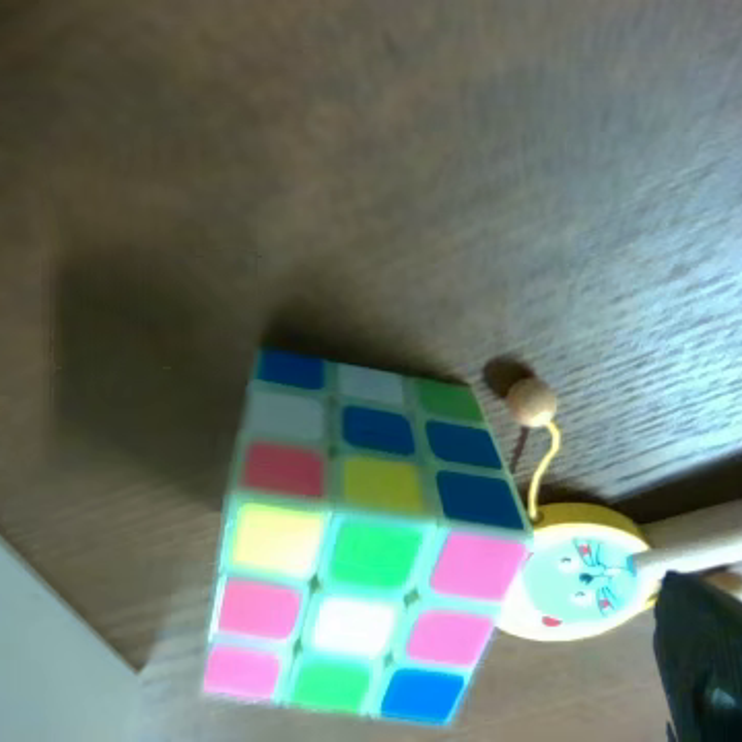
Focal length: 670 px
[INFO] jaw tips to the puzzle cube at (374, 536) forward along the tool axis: 26 mm.
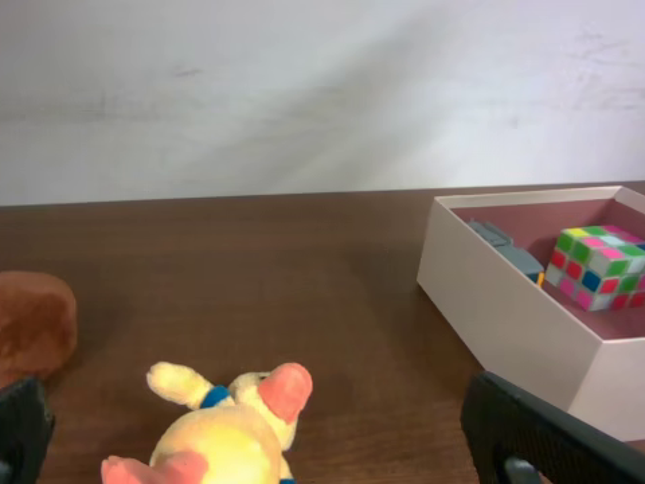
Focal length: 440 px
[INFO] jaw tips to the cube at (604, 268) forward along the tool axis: 249 mm.
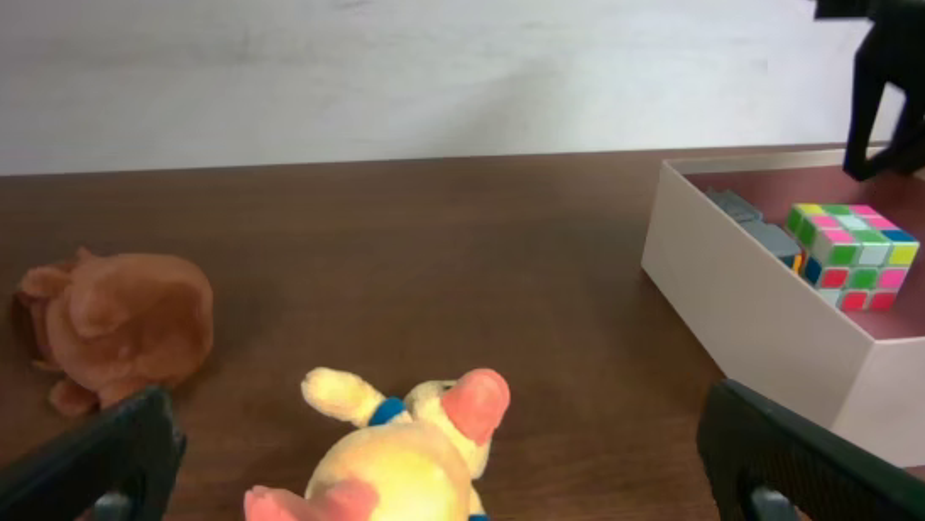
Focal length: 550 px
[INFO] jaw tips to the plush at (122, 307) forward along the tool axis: 168 mm.
